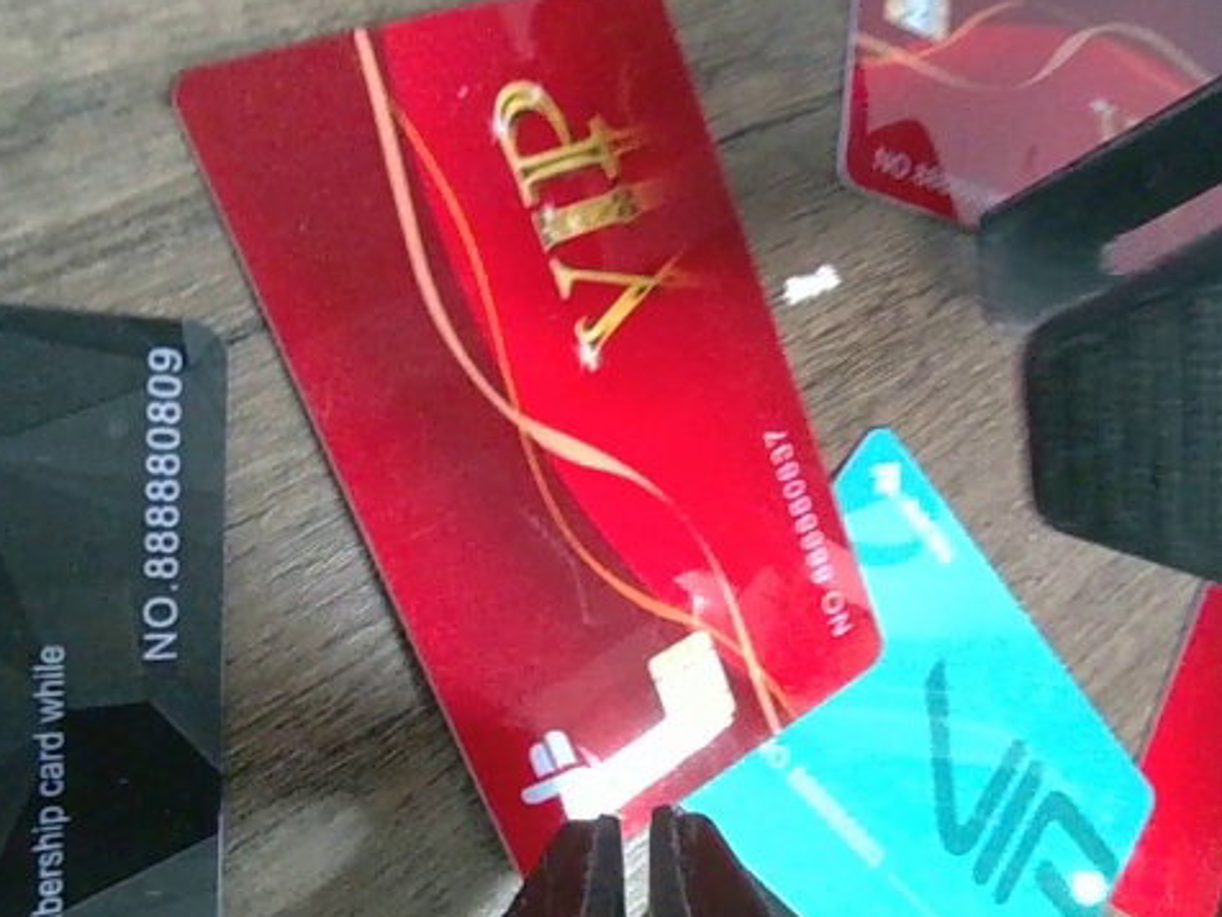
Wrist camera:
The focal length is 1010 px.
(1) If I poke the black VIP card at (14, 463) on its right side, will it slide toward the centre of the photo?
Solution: no
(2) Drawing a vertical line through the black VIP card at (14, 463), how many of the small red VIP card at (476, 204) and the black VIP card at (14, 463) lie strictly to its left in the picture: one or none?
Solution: none
